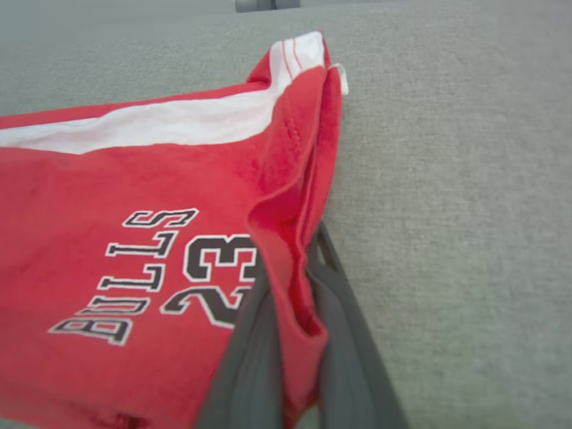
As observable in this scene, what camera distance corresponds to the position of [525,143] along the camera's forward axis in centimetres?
13.0

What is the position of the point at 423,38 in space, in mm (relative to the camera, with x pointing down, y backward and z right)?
(-115, -180, 89)

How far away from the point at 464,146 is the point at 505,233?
0.046 m

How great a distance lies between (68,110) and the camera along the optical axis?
0.186 m

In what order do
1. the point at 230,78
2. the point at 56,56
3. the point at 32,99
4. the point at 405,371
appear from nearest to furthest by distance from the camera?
the point at 405,371 < the point at 230,78 < the point at 32,99 < the point at 56,56

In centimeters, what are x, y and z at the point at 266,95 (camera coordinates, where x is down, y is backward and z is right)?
(-6.4, -15.6, -1.1)

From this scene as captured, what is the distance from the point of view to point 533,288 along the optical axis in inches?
4.02

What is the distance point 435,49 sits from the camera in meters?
0.172

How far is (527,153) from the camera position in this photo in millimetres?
128

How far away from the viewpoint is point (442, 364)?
0.097 m

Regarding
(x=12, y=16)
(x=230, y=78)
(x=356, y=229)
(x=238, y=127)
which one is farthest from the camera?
(x=12, y=16)

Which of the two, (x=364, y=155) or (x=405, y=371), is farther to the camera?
(x=364, y=155)

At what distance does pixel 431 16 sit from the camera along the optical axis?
0.194 metres

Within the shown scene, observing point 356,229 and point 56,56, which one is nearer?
point 356,229

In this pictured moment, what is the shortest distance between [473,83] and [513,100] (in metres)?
0.023

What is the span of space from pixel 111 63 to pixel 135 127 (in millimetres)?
100

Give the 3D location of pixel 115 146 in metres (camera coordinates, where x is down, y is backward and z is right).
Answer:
(-0.036, -0.160, -0.091)

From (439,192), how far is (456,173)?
1.4cm

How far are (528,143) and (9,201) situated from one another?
0.258 meters

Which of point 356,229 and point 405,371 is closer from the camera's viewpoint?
point 405,371

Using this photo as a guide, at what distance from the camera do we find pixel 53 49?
0.260 meters

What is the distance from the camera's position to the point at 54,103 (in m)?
0.203

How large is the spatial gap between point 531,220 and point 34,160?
0.799ft
